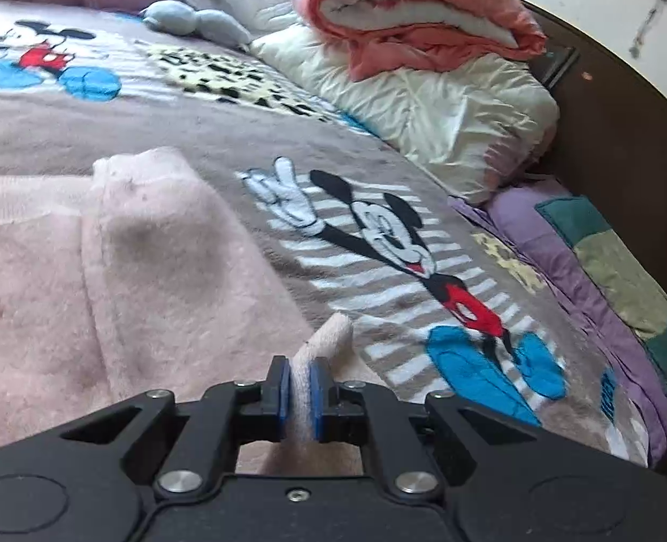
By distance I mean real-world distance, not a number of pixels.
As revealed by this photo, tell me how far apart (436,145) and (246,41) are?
1.631 feet

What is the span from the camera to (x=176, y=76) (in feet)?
1.526

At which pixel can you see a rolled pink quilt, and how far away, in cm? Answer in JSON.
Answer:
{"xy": [405, 19], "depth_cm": 67.8}

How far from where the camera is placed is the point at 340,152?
1.732ft

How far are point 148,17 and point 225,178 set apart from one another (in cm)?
61.1

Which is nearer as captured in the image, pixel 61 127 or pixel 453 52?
pixel 61 127

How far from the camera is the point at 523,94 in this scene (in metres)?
0.719

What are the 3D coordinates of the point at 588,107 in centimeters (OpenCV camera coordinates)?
(67.8, -42.5, 83.0)

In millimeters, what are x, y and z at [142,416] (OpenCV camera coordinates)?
(-41, 32, 76)

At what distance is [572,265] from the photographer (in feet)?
2.065

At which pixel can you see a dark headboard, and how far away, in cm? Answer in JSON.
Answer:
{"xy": [619, 153], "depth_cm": 78.6}

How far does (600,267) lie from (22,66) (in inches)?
36.80

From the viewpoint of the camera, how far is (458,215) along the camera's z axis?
0.601 meters

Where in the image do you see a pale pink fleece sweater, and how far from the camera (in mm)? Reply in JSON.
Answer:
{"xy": [30, 292], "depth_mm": 146}

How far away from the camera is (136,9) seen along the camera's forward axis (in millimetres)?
713

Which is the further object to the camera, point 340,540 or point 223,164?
point 223,164

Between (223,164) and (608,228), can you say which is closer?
(223,164)

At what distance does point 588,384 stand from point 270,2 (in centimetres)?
109.3

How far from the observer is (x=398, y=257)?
1.259 ft

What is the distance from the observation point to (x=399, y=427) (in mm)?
80

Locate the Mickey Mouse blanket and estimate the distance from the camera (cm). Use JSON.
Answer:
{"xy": [351, 153], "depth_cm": 54.6}
